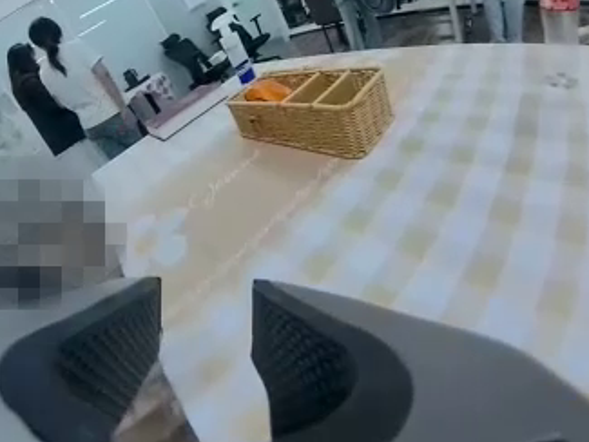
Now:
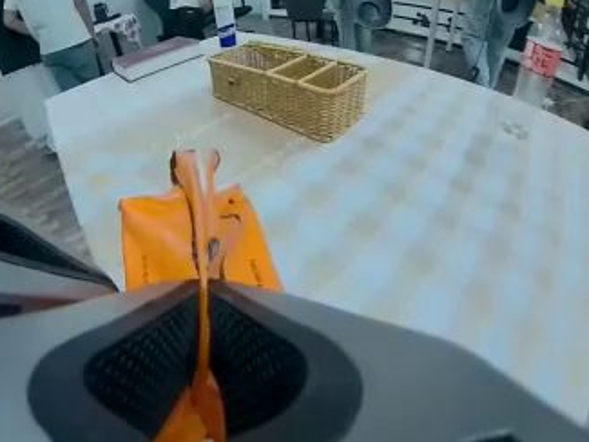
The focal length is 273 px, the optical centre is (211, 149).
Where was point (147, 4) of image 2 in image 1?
[172, 59]
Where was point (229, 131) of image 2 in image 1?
[260, 170]
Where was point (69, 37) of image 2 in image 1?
[104, 110]
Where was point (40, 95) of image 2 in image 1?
[91, 167]
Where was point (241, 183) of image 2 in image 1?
[280, 223]
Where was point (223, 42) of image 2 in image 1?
[243, 79]
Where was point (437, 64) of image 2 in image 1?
[468, 31]
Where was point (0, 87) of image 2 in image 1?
[56, 167]
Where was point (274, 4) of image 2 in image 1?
[291, 23]
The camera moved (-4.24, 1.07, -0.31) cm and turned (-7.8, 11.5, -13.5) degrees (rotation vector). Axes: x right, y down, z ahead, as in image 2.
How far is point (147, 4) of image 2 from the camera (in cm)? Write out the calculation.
Same point in image 1: (172, 59)
Lens distortion: too large to triangulate
Depth ≈ 328.4 cm
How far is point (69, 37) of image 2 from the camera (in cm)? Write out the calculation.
Same point in image 1: (104, 110)
Lens distortion: too large to triangulate
Depth ≈ 144.1 cm
